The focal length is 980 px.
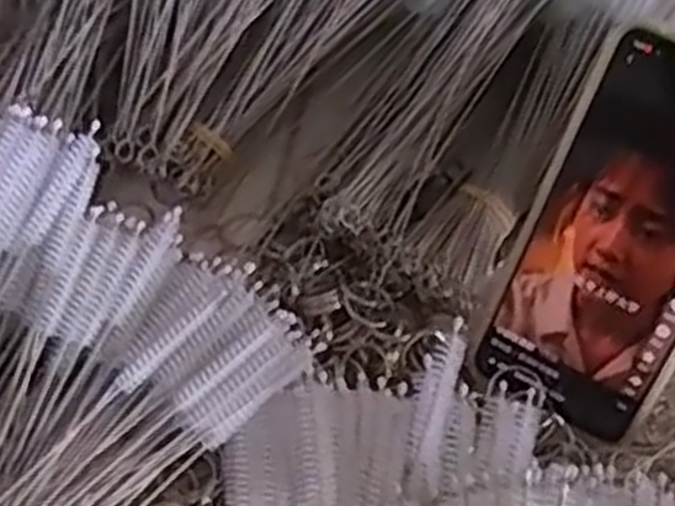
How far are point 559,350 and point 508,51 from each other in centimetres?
15.9

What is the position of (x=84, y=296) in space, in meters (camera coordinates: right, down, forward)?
(-0.103, 0.018, 0.403)

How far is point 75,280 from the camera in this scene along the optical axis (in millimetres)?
405

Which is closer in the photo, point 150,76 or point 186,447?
point 186,447

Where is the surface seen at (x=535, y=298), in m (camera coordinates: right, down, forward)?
(0.083, 0.019, 0.409)

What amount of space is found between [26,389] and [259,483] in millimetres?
103

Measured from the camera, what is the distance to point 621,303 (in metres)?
0.391

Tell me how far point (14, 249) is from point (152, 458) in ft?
0.342

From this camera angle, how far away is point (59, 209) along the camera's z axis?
1.344ft

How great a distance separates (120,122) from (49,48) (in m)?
0.051

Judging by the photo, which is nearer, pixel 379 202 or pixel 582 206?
pixel 582 206

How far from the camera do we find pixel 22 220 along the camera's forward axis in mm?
409

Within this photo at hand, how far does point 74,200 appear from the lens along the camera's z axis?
0.412 metres

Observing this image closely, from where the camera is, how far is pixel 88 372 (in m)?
0.399

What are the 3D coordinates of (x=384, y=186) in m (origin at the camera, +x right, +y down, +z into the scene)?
(0.022, -0.030, 0.453)

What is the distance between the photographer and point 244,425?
392 mm

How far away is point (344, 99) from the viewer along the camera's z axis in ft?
1.672

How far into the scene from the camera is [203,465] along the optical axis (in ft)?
1.373

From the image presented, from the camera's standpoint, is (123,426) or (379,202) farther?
(379,202)

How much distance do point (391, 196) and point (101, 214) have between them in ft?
0.423

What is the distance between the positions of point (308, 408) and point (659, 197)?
15.9 centimetres

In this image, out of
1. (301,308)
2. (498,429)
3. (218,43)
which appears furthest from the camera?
(218,43)

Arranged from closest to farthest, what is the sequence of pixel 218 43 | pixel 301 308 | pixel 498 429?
pixel 498 429, pixel 301 308, pixel 218 43
